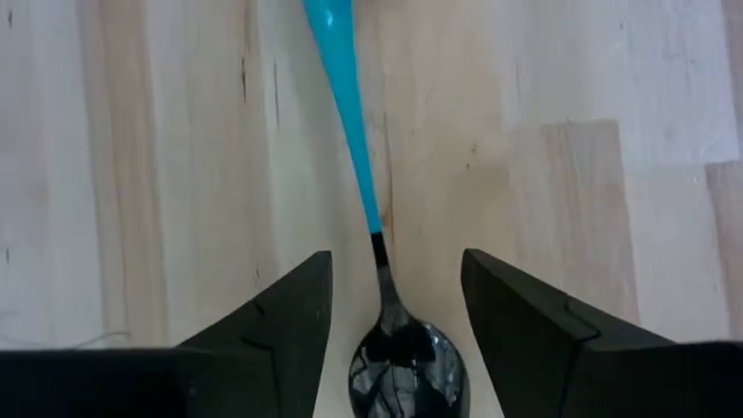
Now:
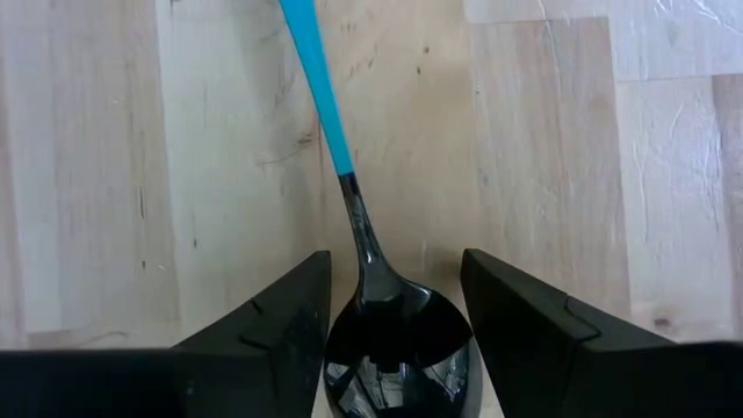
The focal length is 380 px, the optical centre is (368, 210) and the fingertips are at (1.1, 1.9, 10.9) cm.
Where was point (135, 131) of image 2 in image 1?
[251, 214]
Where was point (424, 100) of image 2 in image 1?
[471, 189]
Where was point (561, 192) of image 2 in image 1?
[582, 260]
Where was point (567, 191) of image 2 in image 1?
[587, 259]
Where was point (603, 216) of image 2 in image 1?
[617, 276]
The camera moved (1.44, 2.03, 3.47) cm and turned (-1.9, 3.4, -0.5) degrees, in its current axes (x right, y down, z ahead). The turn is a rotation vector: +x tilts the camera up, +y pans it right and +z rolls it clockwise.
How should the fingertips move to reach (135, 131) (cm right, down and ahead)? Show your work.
In image 1: (251, 214)
Lens distortion: small
Corrected for the turn = (251, 214) rotated by (1.9, -3.4, 0.5) degrees = (226, 200)
Shift in x = 226 - 135 = 91 px
Pixels from centre = 226 - 368 = -142 px
Depth = (focal length * move right - pixels from centre * move ahead) / shift = (380 * 1.44 - (-142) * 3.47) / 91 = (547.2 - (-492.74)) / 91 = 1039.94 / 91 = 11.4 cm
Right of the camera = (x - centre x) * depth / focal length = (135 - 368) * 11.4 / 380 = -7.0 cm
Down from the camera = (y - centre y) * depth / focal length = (131 - 210) * 11.4 / 380 = -2.4 cm
Offset = (right, down, depth) - fingertips = (-7.0, -2.4, 11.4) - (1.1, 1.9, 10.9) = (-8.1, -4.3, 0.5) cm
Would the fingertips close on that exact spot? no
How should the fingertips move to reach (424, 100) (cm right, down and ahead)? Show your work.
In image 1: (471, 189)
Lens distortion: small
Corrected for the turn = (471, 189) rotated by (1.9, -3.4, 0.5) degrees = (448, 178)
Shift in y = 178 - 100 = 78 px
Pixels from centre = 178 - 210 = -32 px
Depth = (focal length * move down - pixels from centre * move ahead) / shift = (380 * 2.03 - (-32) * 3.47) / 78 = (771.4 - (-111.04)) / 78 = 882.44 / 78 = 11.3 cm
Right of the camera = (x - centre x) * depth / focal length = (424 - 368) * 11.3 / 380 = 1.7 cm
Down from the camera = (y - centre y) * depth / focal length = (100 - 210) * 11.3 / 380 = -3.3 cm
Offset = (right, down, depth) - fingertips = (1.7, -3.3, 11.3) - (1.1, 1.9, 10.9) = (0.6, -5.2, 0.4) cm
Would the fingertips close on that exact spot? no
